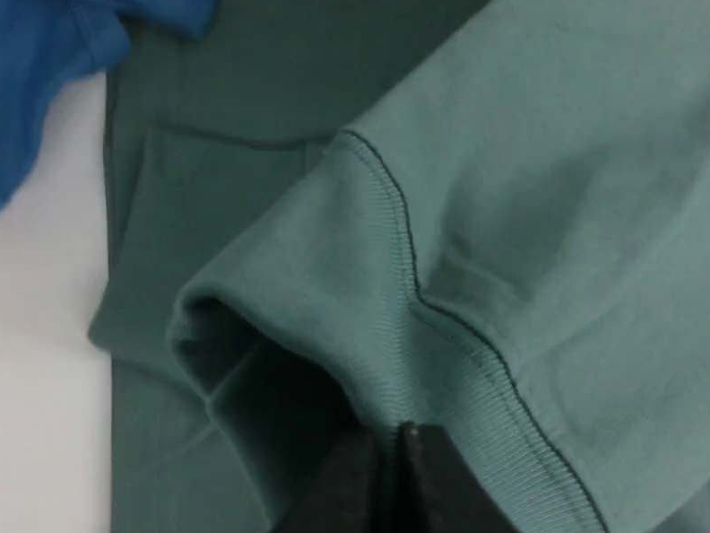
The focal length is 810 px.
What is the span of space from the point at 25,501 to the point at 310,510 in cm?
22.9

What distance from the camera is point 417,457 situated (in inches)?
4.00

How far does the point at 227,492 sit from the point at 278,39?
0.526ft

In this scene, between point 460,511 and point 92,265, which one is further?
point 92,265

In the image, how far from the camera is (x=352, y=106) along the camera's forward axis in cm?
28.8

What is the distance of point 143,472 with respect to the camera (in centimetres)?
28.3

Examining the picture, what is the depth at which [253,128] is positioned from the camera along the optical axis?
0.287 metres

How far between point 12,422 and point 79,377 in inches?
1.08

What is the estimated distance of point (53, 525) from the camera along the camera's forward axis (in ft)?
0.927

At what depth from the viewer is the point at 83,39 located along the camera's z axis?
270 mm

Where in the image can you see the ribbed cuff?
[333, 288]

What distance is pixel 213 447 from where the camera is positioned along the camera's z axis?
0.283 metres

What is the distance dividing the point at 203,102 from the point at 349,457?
209 mm

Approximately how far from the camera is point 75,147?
28.7 centimetres

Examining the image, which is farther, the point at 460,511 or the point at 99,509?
the point at 99,509

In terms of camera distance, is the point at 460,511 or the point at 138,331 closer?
the point at 460,511

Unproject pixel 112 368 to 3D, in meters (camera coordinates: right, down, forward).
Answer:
(-0.084, 0.036, 0.284)

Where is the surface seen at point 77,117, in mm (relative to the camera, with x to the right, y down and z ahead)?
(-97, -52, 288)
